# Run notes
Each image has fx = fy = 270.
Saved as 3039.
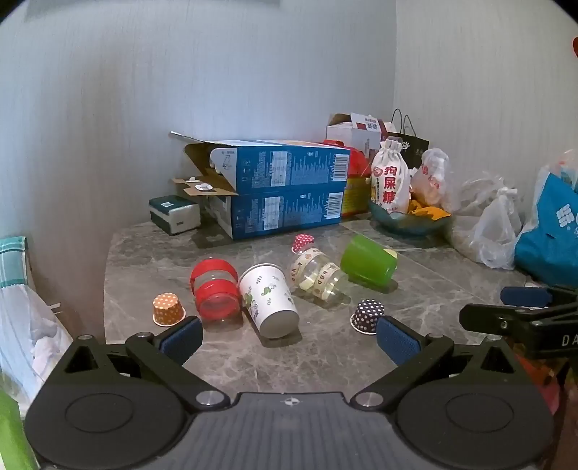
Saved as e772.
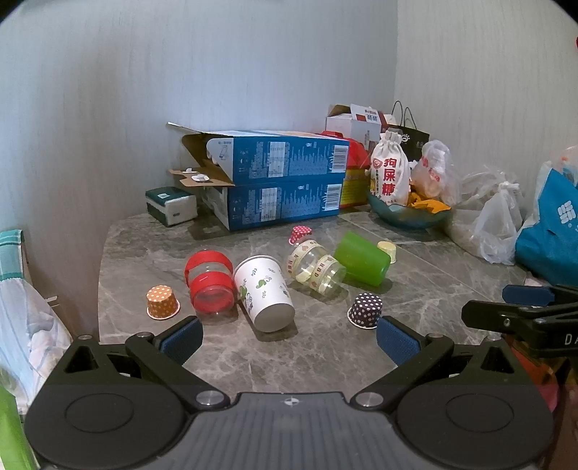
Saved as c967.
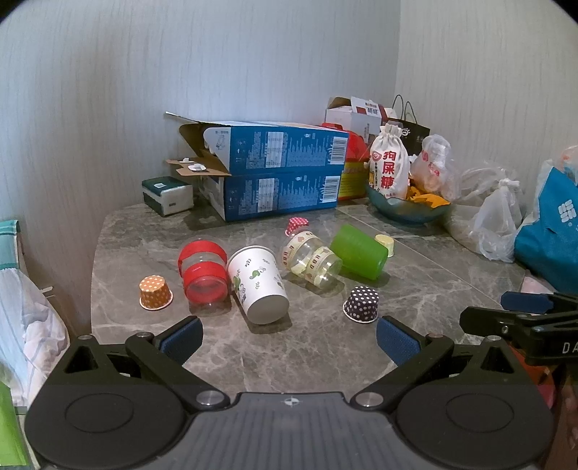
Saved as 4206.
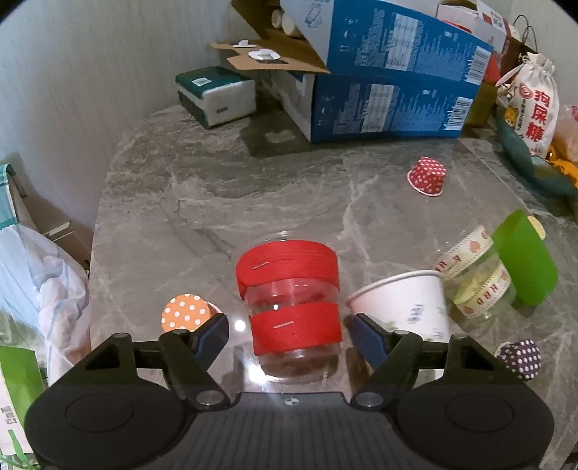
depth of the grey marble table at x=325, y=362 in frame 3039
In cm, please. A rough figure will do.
Around 30 cm.

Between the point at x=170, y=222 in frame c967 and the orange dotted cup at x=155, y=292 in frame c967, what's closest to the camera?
The orange dotted cup at x=155, y=292 in frame c967.

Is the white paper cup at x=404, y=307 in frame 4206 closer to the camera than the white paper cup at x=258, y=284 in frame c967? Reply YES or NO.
YES.

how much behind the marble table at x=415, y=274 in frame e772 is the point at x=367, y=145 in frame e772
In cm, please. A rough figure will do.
Around 40 cm.

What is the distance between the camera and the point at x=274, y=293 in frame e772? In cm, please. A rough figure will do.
Around 31 cm.

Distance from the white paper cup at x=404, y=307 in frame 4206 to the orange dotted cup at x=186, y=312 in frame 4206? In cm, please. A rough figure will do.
Around 14 cm.

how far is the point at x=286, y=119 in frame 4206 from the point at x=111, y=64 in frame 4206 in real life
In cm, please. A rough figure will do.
Around 34 cm.

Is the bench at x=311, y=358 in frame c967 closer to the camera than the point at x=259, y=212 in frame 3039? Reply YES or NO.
YES.

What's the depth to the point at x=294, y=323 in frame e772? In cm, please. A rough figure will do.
Around 35 cm.

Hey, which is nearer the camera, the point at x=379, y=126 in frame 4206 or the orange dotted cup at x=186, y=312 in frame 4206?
The orange dotted cup at x=186, y=312 in frame 4206.

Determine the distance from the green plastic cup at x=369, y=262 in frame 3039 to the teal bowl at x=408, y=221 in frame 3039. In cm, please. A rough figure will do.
Around 27 cm.

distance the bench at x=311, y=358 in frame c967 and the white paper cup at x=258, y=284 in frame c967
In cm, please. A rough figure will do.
Around 10 cm.

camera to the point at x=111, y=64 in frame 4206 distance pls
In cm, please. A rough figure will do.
Around 30 cm.

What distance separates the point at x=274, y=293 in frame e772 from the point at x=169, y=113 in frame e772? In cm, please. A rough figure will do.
Around 59 cm.

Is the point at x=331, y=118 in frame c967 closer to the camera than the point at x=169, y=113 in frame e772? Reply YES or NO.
NO.

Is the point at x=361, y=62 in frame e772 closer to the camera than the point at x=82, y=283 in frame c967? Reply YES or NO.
NO.

